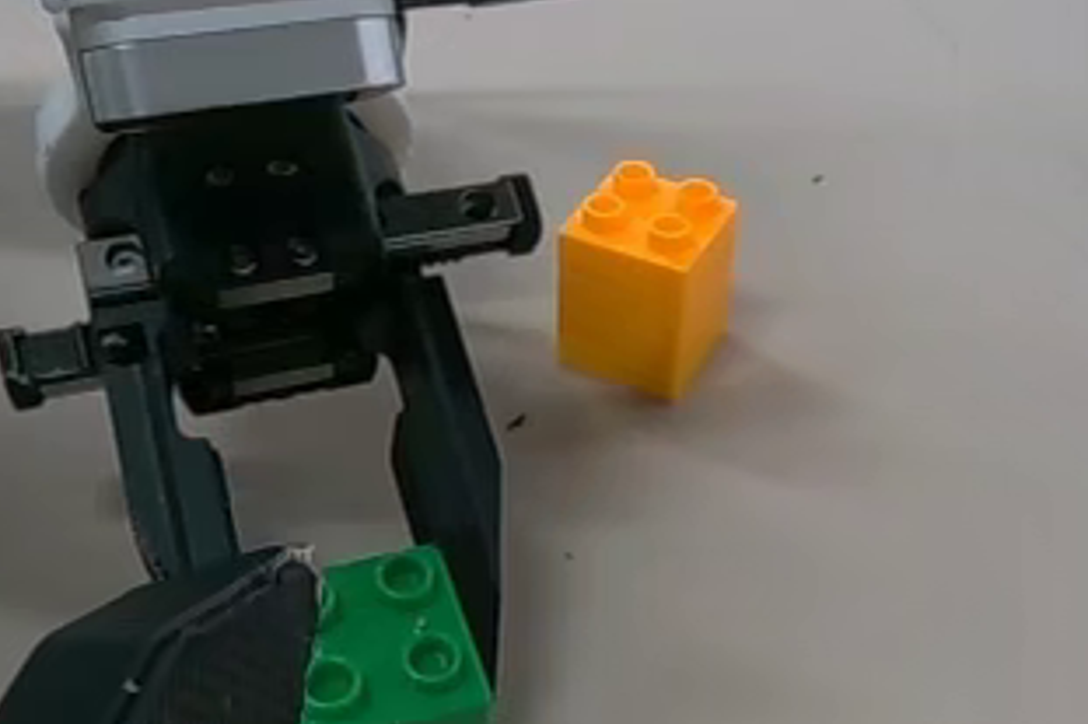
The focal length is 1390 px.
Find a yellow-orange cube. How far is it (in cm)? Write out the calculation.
Position in the image: (645, 274)
Opposite edges: (632, 387), (655, 171)
Size in the image = √((655 − 632)² + (387 − 171)²) = 217 px
True size ≈ 4.7 cm
Distance from the camera = focal length × true size ÷ size in the image = 1390 × 4.7 ÷ 217 = 30.1 cm
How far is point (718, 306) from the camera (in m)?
0.313
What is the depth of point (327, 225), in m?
0.232
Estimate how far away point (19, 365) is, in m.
0.231
